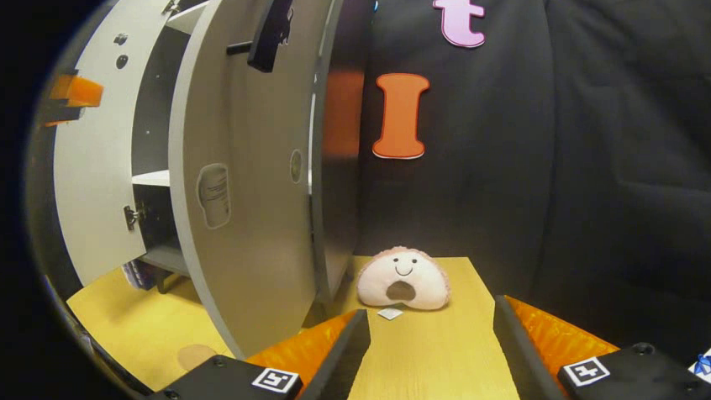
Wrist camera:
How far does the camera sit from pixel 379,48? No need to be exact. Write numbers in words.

Thirty inches.

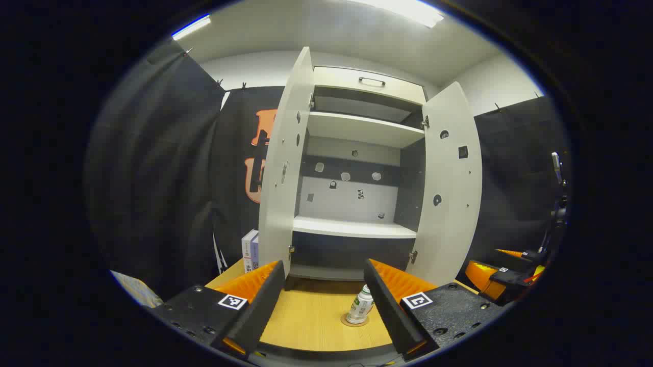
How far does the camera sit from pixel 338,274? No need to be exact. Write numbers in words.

Twenty inches.

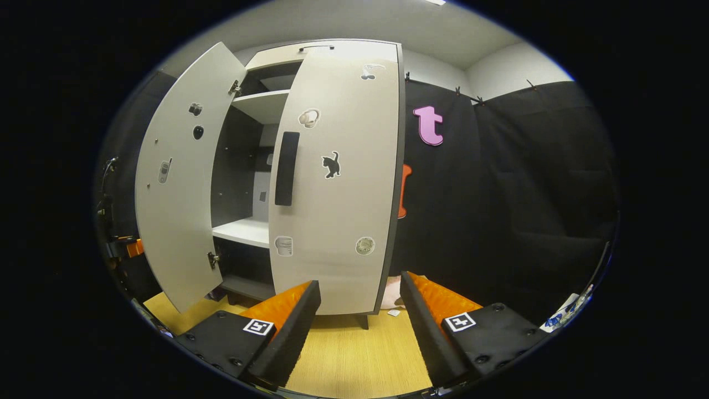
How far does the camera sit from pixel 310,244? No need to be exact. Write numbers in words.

Fifteen inches.

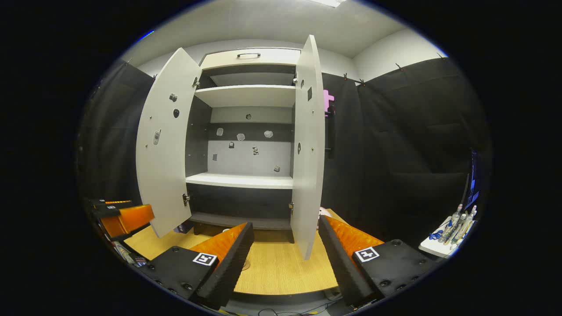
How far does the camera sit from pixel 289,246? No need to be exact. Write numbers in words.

Twenty-two inches.

